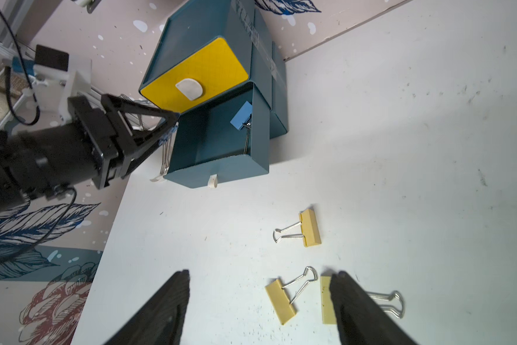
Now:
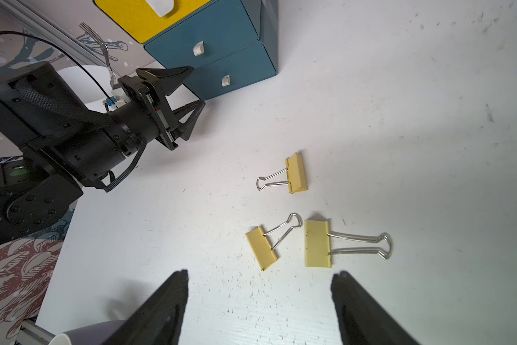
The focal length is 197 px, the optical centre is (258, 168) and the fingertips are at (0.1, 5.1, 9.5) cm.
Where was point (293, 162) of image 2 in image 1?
[306, 216]
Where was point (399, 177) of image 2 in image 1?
[405, 235]
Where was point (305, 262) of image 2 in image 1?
[322, 319]
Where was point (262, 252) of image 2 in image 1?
[281, 306]
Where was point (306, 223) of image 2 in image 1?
[321, 278]
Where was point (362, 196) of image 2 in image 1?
[372, 253]
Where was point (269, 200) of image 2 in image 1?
[285, 252]
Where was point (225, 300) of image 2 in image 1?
out of view
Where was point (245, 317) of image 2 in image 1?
out of view
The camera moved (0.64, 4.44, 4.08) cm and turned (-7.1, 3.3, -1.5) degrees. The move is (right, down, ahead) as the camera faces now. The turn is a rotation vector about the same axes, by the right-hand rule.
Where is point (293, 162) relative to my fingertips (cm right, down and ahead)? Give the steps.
Match in image 1: (306, 216)
Lens distortion: small, but non-square pixels can throw off triangulation
Estimated depth ≈ 29.5 cm
Right of the camera = (x - centre x) × depth / focal length = (293 - 258) × 29.5 / 197 = 5.2 cm
Down from the camera = (y - centre y) × depth / focal length = (162 - 168) × 29.5 / 197 = -0.9 cm
From the fingertips = (right, down, depth) - fingertips = (5.2, -0.9, 29.5) - (0.1, 5.1, 9.5) = (5.1, -6.0, 20.0) cm
Is that point where the fingertips would close? no
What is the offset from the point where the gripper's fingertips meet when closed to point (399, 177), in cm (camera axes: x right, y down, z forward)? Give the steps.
Match in image 1: (405, 235)
Lens distortion: small, but non-square pixels can throw off triangulation
Estimated depth ≈ 23.9 cm
Right of the camera = (x - centre x) × depth / focal length = (399 - 258) × 23.9 / 197 = 17.1 cm
Down from the camera = (y - centre y) × depth / focal length = (177 - 168) × 23.9 / 197 = 1.1 cm
From the fingertips = (right, down, depth) - fingertips = (17.1, 1.1, 23.9) - (0.1, 5.1, 9.5) = (17.0, -4.0, 14.4) cm
Is that point where the fingertips would close? no
